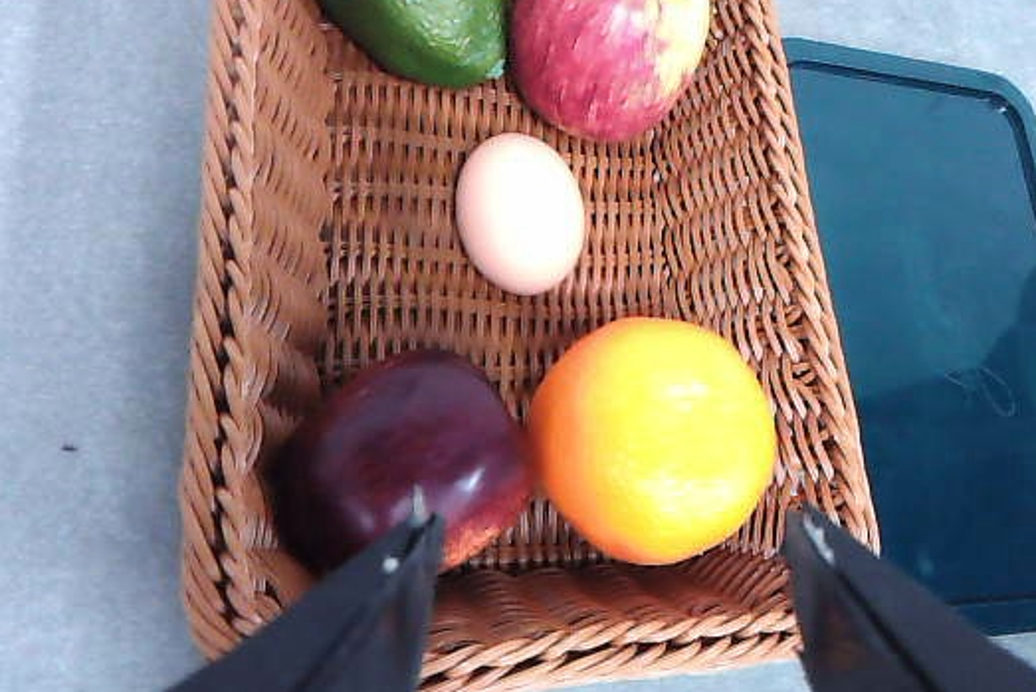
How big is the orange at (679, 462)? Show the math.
Real size ≈ 7.3 cm
Edge pixels: (568, 350), (740, 523)
Size in pixels = √((740 - 568)² + (523 - 350)²) = 244 px
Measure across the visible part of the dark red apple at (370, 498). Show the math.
Real size ≈ 6.8 cm
Edge pixels: (297, 555), (500, 399)
Size in pixels = √((500 - 297)² + (555 - 399)²) = 256 px
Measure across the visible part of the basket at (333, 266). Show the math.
Real size ≈ 19.5 cm
Edge pixels: (199, 275), (823, 275)
Size in pixels = 823 - 199 = 624 px
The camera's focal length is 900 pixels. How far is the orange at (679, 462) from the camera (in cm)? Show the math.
Distance = focal length × real size / size in pixels = 900 × 7.3 / 244 = 26.9 cm
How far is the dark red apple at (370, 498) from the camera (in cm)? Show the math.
Distance = focal length × real size / size in pixels = 900 × 6.8 / 256 = 23.9 cm
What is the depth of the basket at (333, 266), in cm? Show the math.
Distance = focal length × real size / size in pixels = 900 × 19.5 / 624 = 28.1 cm
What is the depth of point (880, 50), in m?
0.459
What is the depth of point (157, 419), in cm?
27.9
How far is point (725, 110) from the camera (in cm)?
34.8
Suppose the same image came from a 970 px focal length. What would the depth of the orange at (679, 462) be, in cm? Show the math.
Distance = focal length × real size / size in pixels = 970 × 7.3 / 244 = 29.0 cm
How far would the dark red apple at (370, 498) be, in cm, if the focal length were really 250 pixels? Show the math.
Distance = focal length × real size / size in pixels = 250 × 6.8 / 256 = 6.6 cm
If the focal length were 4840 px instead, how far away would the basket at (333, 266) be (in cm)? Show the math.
Distance = focal length × real size / size in pixels = 4840 × 19.5 / 624 = 151.2 cm
